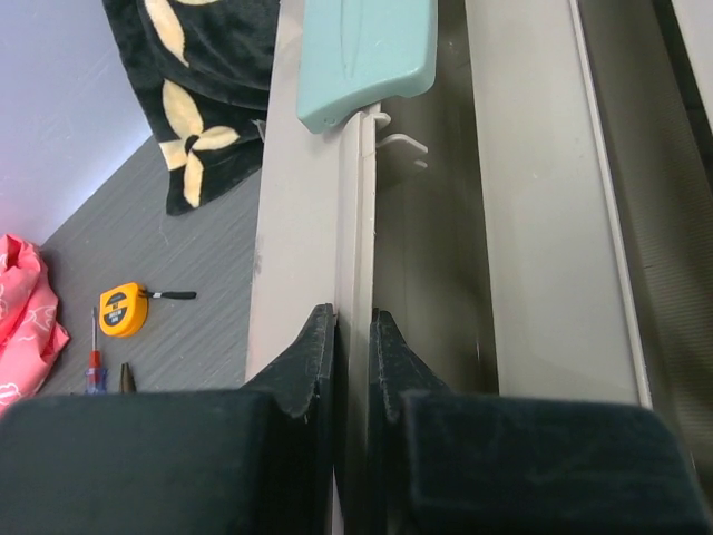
the surface at (184, 117) z-depth ... 517mm
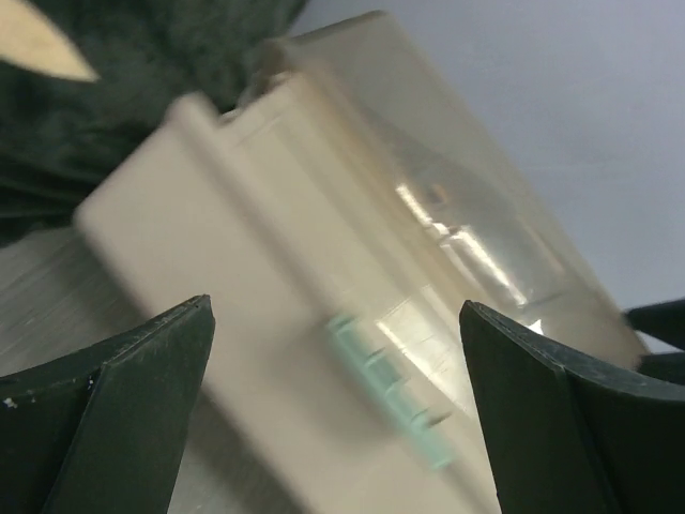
the surface at (120, 462) z-depth ... 87mm
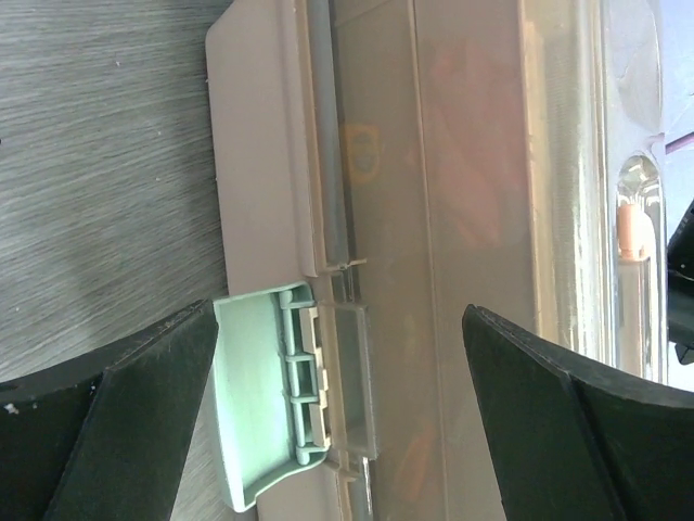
the surface at (65, 306) z-depth ... 212mm
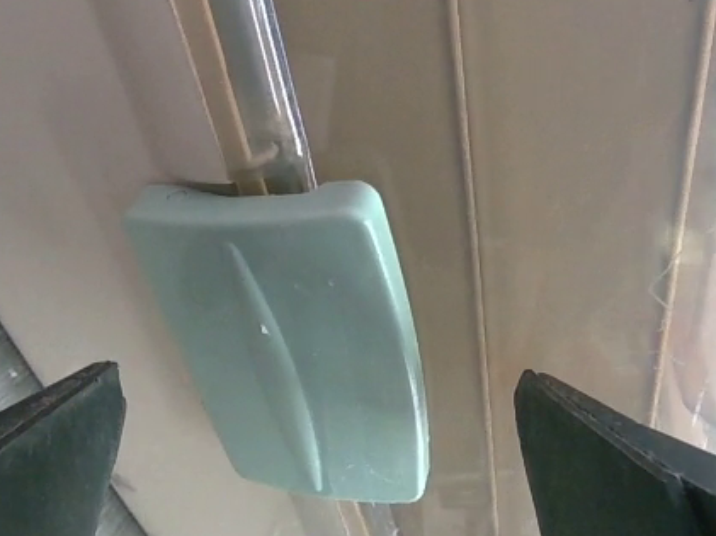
the surface at (687, 210) z-depth ... 128mm
